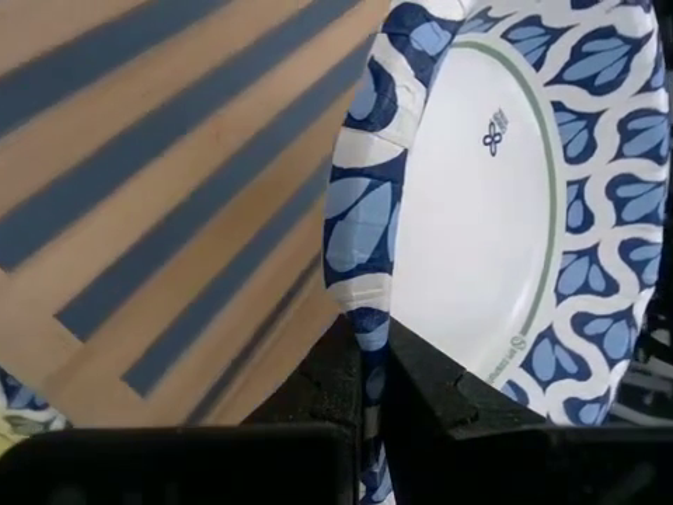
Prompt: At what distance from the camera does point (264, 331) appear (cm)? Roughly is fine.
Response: approximately 17 centimeters

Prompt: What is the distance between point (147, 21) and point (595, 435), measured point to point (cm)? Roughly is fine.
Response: approximately 17 centimeters

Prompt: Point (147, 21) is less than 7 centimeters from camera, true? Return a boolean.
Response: false

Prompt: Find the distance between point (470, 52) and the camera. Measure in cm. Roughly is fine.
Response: approximately 14 centimeters

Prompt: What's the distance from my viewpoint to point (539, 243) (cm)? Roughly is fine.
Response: approximately 19 centimeters

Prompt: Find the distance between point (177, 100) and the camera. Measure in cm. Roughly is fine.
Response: approximately 15 centimeters

